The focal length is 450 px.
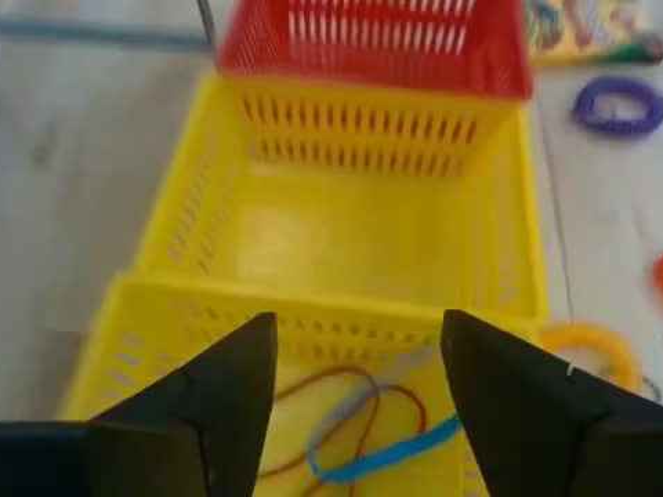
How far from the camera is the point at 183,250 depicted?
192 millimetres

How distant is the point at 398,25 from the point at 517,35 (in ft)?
0.287

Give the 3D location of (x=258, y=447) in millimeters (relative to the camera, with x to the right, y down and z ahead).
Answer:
(-14, 39, 86)

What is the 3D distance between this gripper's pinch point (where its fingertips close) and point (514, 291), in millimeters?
92

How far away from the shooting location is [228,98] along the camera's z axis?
8.69 inches

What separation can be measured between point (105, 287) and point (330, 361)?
0.120 meters

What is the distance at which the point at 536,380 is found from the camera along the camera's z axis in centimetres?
7.0

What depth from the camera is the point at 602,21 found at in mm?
310

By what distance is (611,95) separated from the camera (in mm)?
291

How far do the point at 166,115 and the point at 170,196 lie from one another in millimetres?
124

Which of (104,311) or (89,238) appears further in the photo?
(89,238)

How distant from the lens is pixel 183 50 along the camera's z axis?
309 mm

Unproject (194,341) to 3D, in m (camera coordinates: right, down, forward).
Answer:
(-0.062, 0.042, 0.200)

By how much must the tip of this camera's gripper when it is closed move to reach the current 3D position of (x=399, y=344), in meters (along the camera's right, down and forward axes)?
(0.018, 0.018, 0.066)

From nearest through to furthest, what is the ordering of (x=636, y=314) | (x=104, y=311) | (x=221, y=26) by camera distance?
1. (x=104, y=311)
2. (x=636, y=314)
3. (x=221, y=26)

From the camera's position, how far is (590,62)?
0.303m

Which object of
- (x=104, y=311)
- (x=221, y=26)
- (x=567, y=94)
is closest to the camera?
(x=104, y=311)

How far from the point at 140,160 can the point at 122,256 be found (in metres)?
0.064

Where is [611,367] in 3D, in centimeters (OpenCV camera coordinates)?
(12.8, 5.5, 20.5)

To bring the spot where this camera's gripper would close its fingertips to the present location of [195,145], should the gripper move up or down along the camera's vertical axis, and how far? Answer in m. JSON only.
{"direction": "up", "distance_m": 0.066}

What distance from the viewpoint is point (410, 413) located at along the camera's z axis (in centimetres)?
19.3

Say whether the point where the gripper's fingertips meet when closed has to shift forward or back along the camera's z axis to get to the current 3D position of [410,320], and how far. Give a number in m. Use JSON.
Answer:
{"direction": "forward", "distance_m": 0.049}

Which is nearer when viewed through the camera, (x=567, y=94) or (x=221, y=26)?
(x=567, y=94)

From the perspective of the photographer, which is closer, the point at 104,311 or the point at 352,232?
the point at 104,311

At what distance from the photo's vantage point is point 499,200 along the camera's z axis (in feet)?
0.675

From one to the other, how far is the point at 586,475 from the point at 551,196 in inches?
8.80

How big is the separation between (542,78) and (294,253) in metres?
0.209
